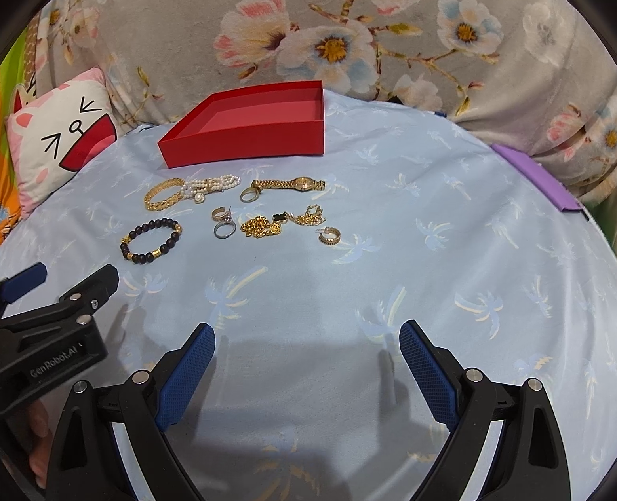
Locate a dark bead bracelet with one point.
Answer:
(152, 241)

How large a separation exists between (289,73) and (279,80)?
0.030 metres

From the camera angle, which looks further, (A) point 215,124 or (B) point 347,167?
(A) point 215,124

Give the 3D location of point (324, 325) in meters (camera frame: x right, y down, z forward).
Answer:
(0.010, 0.045, 0.143)

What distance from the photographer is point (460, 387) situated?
0.060 meters

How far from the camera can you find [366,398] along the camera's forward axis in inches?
4.29

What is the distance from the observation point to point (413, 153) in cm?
33.6

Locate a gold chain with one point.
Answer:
[267, 225]

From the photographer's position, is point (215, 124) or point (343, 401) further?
point (215, 124)

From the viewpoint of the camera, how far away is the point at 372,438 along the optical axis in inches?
3.65

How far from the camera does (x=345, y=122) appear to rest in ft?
1.281

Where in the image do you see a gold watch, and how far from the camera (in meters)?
(291, 184), 0.256 meters

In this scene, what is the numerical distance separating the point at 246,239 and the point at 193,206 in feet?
0.293

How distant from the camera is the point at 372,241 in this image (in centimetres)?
19.5

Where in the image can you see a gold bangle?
(162, 194)

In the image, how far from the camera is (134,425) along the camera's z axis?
0.136 ft

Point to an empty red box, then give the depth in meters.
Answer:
[251, 146], 0.297 meters

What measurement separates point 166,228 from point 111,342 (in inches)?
4.88

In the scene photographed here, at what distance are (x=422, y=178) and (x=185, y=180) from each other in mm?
304

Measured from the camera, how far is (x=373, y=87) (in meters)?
0.469

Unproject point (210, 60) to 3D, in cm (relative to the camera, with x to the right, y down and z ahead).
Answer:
(-22.6, -44.6, 41.1)

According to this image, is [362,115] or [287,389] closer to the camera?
[287,389]
